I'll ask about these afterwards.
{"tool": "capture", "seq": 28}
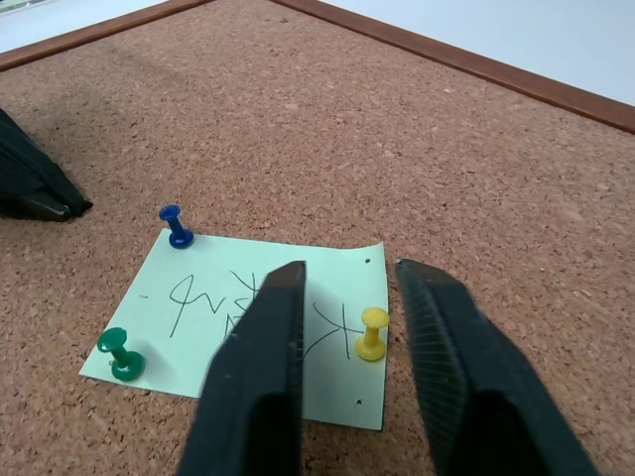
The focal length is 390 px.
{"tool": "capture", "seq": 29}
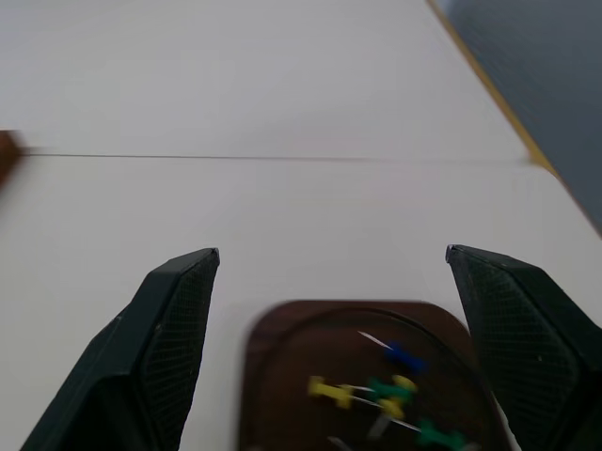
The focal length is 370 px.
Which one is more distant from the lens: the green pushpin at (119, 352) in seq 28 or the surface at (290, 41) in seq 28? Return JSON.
{"estimate": "surface at (290, 41) in seq 28"}
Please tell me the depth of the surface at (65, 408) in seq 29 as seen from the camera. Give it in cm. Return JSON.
{"estimate_cm": 5.4}
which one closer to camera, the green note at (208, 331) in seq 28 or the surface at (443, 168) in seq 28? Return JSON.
{"estimate": "green note at (208, 331) in seq 28"}
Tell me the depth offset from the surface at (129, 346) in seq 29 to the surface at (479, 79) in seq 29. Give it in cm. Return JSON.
{"estimate_cm": 26.3}
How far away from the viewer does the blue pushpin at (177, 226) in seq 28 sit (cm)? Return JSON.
{"estimate_cm": 12.5}
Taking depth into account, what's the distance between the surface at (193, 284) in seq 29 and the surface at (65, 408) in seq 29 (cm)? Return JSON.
{"estimate_cm": 3.2}
